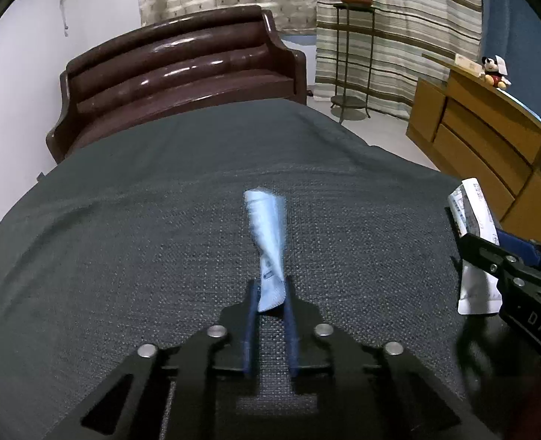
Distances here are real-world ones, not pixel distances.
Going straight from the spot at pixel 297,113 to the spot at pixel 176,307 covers 322 mm.
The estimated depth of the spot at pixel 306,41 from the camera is 1535 mm.
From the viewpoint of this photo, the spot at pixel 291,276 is 134 mm away.
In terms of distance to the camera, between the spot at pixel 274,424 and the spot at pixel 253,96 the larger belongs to the spot at pixel 253,96.
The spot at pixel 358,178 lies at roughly 193 mm from the camera.
